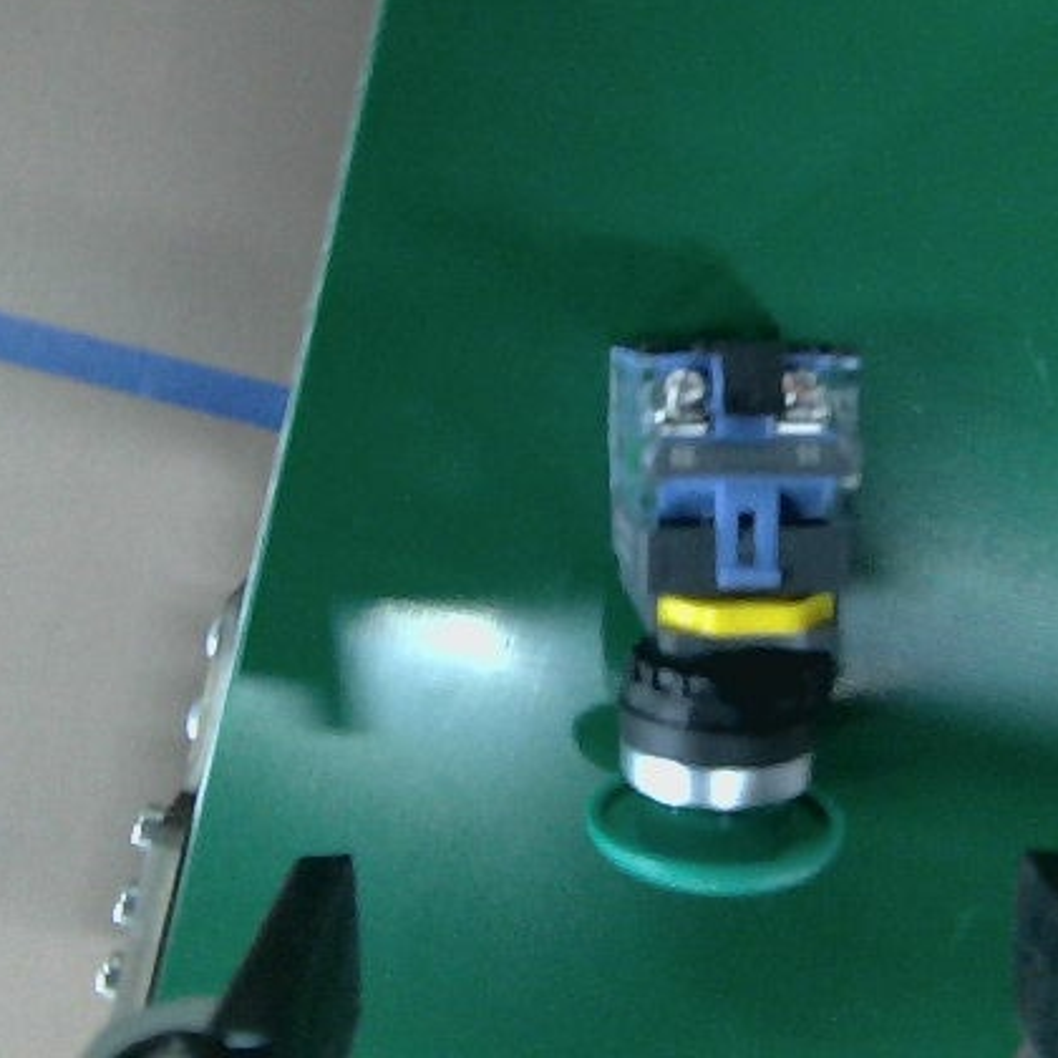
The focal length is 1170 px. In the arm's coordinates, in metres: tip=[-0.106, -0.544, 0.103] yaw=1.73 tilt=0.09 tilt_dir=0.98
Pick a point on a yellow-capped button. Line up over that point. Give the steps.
Yellow-capped button: pixel (741, 615)
Where the gripper would land: (671, 806)
Error right in the image ≈ 0.009 m
Error up in the image ≈ 0.033 m
Image right, in the arm's axes = (cos(yaw), sin(yaw)) = (cos(1.73), sin(1.73)) = (-0.159, 0.987)
Image up, in the arm's axes = (-sin(yaw), cos(yaw)) = (-0.987, -0.159)
Move = error right * image right + error up * image up = 0.009 * (-0.159, 0.987) + 0.033 * (-0.987, -0.159) = (-0.034, 0.004) m
Target = tip + move = (-0.106, -0.544) + (-0.034, 0.004) = (-0.140, -0.540) m
Distance to move = sqrt((-0.034)^2 + 0.004^2) = 0.034 m
Lined up before the move (within 0.02 m)? 0.034 >= 0.02, so no
